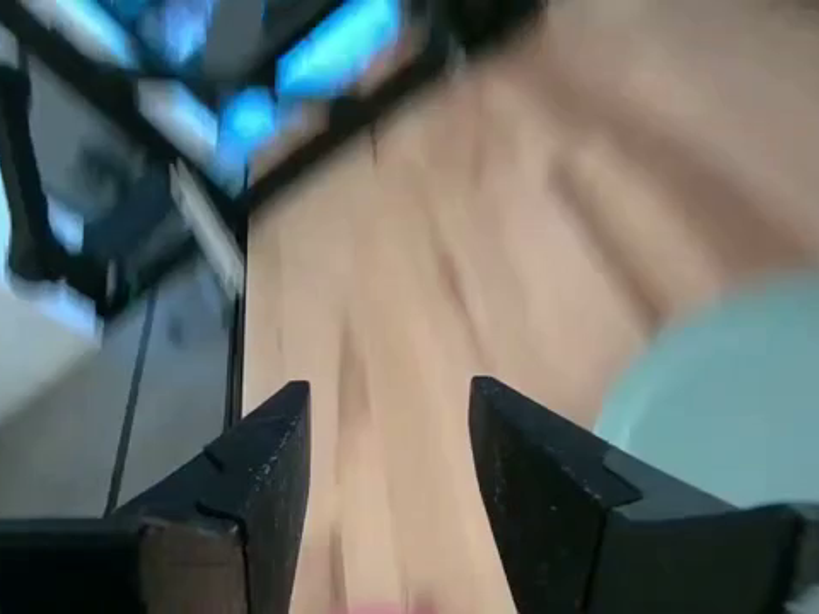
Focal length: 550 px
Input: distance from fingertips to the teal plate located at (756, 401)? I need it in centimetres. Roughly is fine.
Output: About 24 cm
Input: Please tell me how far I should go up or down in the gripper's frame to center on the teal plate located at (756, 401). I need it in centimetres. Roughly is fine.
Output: Down 7 cm
